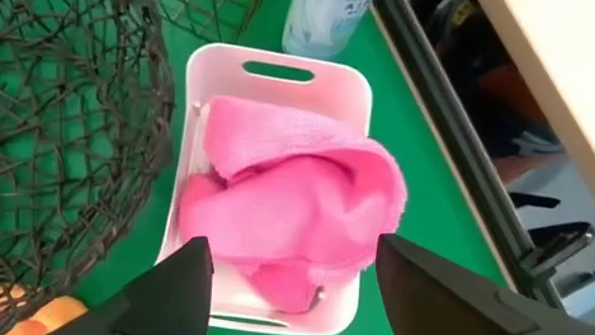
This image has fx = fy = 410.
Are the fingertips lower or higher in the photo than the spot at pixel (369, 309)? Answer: higher
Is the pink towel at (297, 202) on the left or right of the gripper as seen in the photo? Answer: right
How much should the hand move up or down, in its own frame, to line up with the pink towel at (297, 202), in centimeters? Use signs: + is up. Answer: -5
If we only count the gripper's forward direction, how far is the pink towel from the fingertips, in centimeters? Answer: 18
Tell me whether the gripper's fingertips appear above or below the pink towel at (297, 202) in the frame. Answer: below
